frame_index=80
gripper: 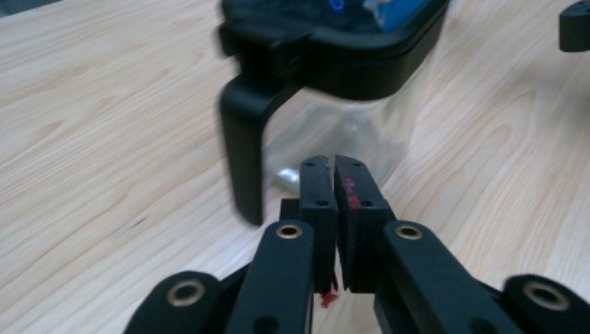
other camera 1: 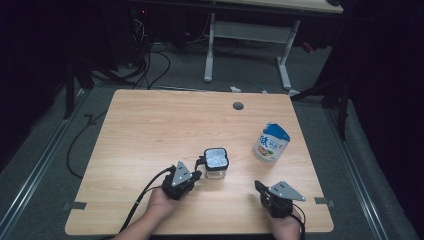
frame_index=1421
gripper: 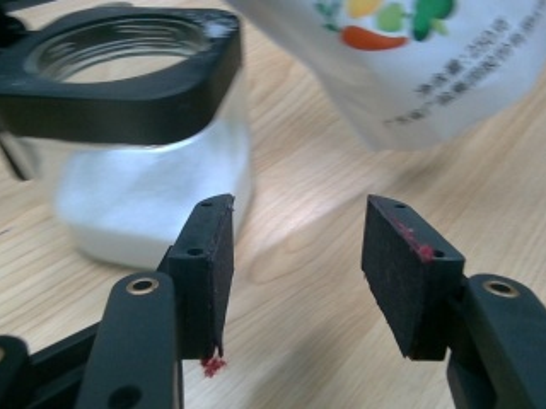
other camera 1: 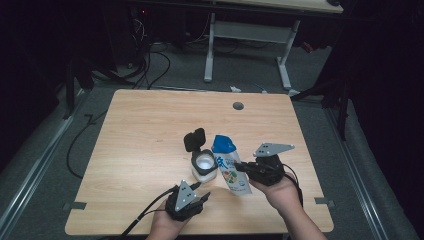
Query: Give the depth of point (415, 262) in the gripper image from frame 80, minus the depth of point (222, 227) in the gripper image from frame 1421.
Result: -0.9 in
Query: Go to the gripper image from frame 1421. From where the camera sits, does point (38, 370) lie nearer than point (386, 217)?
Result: yes
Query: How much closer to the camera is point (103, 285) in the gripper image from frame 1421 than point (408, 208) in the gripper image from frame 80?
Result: 2.6 in
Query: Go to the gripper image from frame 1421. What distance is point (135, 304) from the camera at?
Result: around 2.3 in
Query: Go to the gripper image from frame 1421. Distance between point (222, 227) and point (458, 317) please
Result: around 2.1 in
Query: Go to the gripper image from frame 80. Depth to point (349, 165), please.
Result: around 4.5 in
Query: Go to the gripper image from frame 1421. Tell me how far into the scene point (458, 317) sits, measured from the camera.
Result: around 3.0 in
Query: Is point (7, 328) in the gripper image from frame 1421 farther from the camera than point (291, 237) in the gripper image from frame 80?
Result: yes
